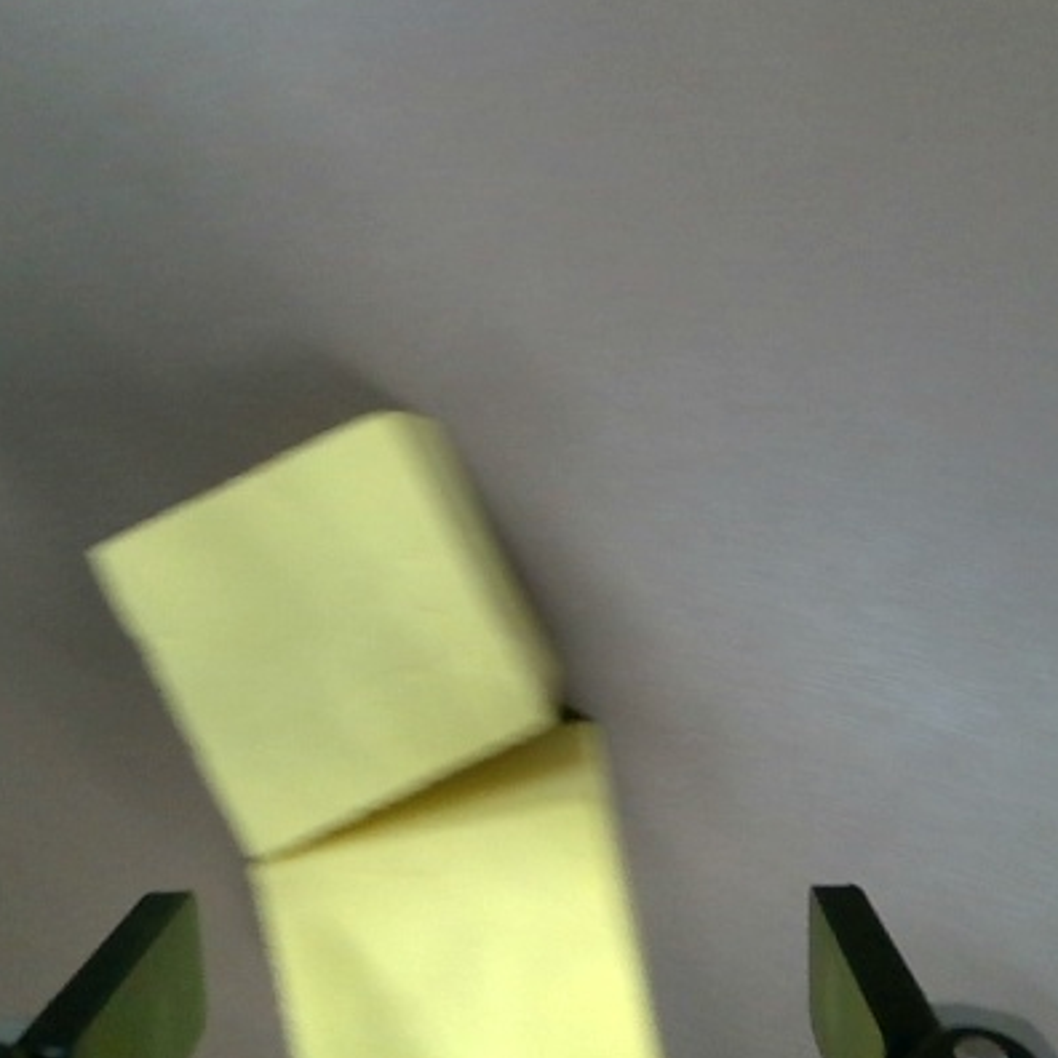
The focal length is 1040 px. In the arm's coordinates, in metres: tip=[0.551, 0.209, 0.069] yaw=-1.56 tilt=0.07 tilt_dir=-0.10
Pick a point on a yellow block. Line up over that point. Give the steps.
Yellow block: pixel (452, 941)
Going straight down, the gripper lands at: (511, 865)
Offset right in the image ≈ -0.010 m
Offset up in the image ≈ -0.013 m
Image right, in the arm's axes = (cos(yaw), sin(yaw)) = (cos(-1.56), sin(-1.56)) = (0.011, -1.000)
Image up, in the arm's axes = (-sin(yaw), cos(yaw)) = (1.000, 0.011)
Move = offset right · image right + offset up · image up = -0.010 · (0.011, -1.000) + (-0.013) · (1.000, 0.011) = (-0.013, 0.010) m
Goal = tip + move = (0.551, 0.209) + (-0.013, 0.010) = (0.538, 0.219) m
Distance to move = √((-0.013)² + 0.010²) = 0.016 m
Lined up to begin with (within 0.02 m)? 0.016 < 0.02, so yes
